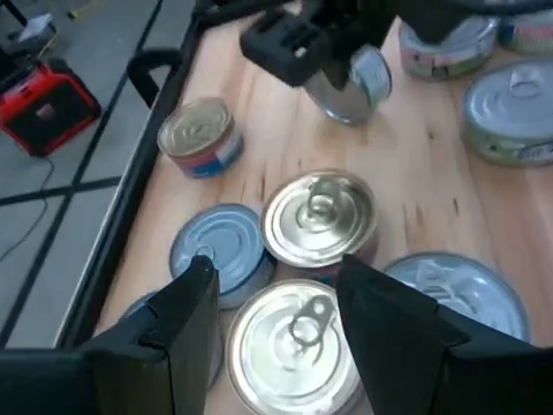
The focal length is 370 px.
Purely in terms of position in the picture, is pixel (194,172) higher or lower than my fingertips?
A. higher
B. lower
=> A
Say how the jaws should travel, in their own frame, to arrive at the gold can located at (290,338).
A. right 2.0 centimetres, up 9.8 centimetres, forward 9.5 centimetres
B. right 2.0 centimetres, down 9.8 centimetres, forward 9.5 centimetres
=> B
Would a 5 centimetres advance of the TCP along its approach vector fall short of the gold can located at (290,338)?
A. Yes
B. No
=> A
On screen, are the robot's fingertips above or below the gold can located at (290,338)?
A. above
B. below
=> A
